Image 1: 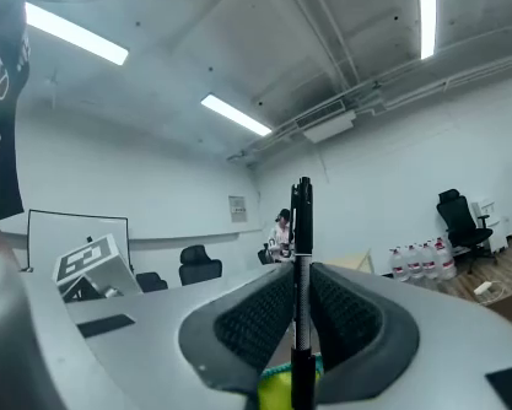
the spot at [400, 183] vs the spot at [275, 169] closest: the spot at [400, 183]
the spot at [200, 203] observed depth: 3.42 m
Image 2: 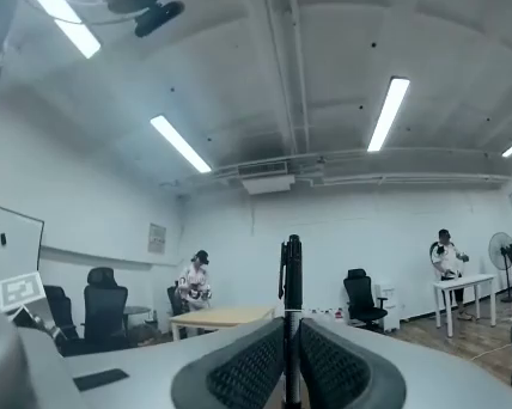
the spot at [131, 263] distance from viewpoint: 2.95 m
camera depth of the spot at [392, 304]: 2.15 m
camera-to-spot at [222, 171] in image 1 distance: 3.99 m
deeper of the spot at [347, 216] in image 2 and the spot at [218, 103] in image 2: the spot at [347, 216] in image 2
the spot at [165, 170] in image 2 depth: 3.89 m
